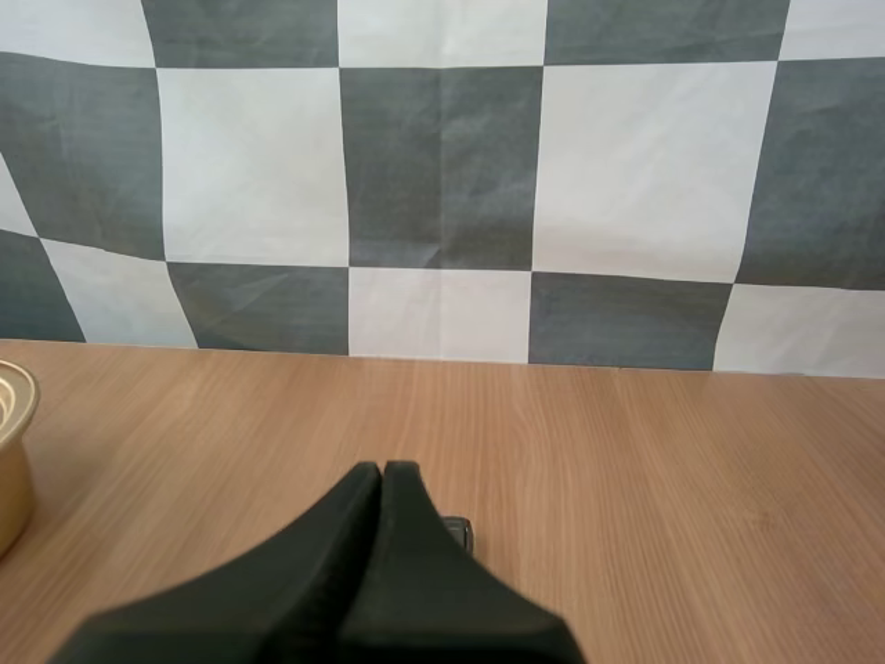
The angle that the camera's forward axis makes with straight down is 63 degrees.
